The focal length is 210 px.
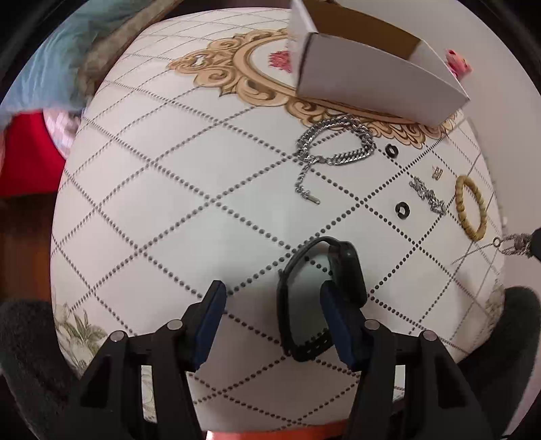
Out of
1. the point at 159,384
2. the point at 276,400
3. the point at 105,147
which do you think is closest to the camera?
the point at 159,384

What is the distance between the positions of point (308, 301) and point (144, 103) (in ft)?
0.754

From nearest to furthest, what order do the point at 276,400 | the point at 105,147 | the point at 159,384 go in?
the point at 159,384 < the point at 276,400 < the point at 105,147

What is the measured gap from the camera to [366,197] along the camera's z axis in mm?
147

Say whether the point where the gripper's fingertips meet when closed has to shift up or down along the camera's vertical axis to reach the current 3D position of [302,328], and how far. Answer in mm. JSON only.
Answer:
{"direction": "down", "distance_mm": 31}

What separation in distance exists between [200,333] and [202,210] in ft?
0.277

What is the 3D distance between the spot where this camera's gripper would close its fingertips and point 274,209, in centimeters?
5.0

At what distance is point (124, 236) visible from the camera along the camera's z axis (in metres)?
0.126

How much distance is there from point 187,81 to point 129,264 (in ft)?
0.584

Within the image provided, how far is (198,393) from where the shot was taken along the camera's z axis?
0.361 ft

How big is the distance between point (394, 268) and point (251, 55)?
257 millimetres

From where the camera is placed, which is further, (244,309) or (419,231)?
(419,231)

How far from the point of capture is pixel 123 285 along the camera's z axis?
120 millimetres

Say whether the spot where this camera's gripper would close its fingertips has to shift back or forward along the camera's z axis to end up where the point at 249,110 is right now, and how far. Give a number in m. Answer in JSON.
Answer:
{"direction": "forward", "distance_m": 0.023}

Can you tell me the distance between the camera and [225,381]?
4.51 inches

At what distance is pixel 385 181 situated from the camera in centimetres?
15.2

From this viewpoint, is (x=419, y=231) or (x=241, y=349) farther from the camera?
(x=419, y=231)

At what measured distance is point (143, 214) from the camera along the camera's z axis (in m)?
0.131

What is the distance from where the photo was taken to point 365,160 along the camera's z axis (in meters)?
0.154

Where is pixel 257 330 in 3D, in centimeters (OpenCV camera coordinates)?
(-1.0, 6.5, 12.4)

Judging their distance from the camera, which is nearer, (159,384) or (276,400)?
(159,384)

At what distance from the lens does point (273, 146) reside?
14.8cm

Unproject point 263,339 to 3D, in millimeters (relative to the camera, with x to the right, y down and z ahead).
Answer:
(-6, 72, 123)

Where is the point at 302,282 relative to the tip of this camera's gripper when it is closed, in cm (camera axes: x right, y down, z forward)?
(2.0, 0.0, 0.1)

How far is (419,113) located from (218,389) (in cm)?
31.4

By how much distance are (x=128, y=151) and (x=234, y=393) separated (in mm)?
210

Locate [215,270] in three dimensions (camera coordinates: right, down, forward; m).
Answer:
(-0.037, 0.026, 0.129)
